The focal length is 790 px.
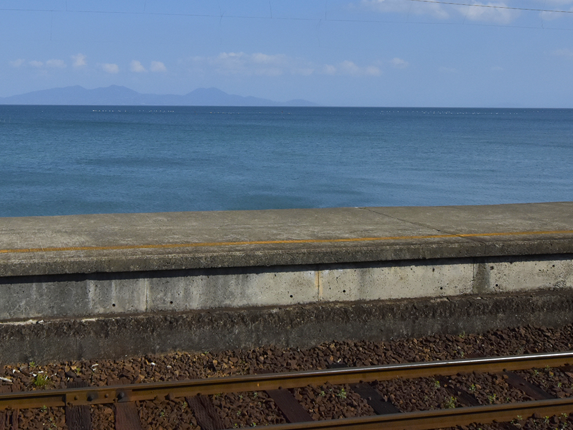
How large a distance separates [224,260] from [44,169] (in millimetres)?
39965

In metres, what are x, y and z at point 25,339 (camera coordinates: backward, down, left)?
(-7.37, 1.20, 2.49)

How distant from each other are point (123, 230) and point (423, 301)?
368 cm

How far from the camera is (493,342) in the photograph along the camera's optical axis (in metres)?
8.75

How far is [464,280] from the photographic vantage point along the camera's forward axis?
915 centimetres

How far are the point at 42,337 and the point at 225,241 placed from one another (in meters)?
2.44

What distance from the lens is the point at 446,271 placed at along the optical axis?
906cm

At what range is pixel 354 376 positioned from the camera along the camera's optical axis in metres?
7.15

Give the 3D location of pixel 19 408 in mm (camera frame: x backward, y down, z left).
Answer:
(-6160, 1548, 2130)

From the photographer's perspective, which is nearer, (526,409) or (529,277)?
(526,409)

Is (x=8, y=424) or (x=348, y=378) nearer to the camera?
(x=8, y=424)

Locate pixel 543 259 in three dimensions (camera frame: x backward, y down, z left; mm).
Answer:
(-9495, 503, -2912)

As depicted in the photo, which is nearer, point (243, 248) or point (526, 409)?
point (526, 409)

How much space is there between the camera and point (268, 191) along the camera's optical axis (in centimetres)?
3571

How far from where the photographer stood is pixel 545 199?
105 feet

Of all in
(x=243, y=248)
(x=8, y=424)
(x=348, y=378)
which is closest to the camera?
(x=8, y=424)

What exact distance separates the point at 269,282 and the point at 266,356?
795mm

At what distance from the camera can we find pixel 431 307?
879 cm

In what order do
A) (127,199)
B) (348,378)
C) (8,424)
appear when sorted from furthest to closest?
(127,199), (348,378), (8,424)

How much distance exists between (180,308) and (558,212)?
6619 millimetres

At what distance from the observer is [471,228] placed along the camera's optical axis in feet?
34.3

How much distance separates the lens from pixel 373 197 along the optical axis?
33467 mm

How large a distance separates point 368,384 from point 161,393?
186 cm
